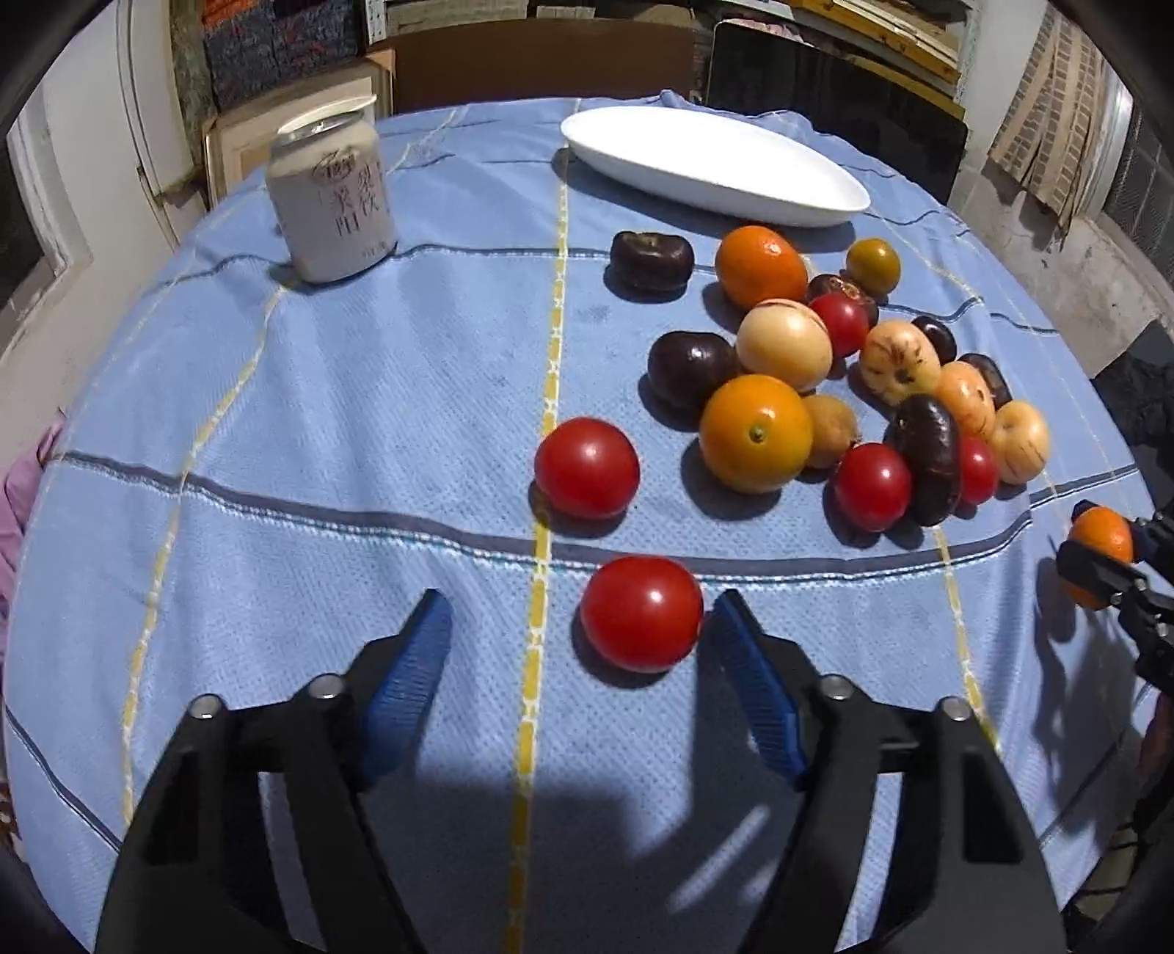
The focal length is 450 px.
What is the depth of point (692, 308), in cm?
19.7
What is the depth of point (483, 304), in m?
0.19
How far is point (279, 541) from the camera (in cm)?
12.8
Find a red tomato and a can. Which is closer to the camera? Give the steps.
Red tomato: pixel (640, 612), depth ≈ 10.0 cm
Can: pixel (333, 205), depth ≈ 16.7 cm
Compare the depths: 10.0 < 16.7
Closer to the camera: red tomato
